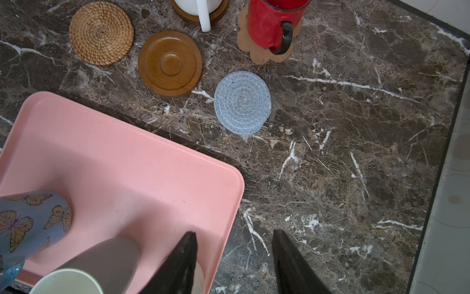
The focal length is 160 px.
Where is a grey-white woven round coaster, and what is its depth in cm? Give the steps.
Position in the image: (242, 96)
Opposite edges: (242, 70), (242, 134)
Apparent span = 134 - 70 = 64 px
Real span: about 10.9 cm
Distance = focal length * real span / apparent span = 160 * 10.9 / 64 = 27.2 cm
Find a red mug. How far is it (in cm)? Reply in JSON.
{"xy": [273, 18], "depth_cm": 23.0}
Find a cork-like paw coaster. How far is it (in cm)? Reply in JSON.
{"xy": [262, 55], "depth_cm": 30.2}
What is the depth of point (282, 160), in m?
0.30
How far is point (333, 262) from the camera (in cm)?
29.7
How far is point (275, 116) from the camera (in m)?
0.30
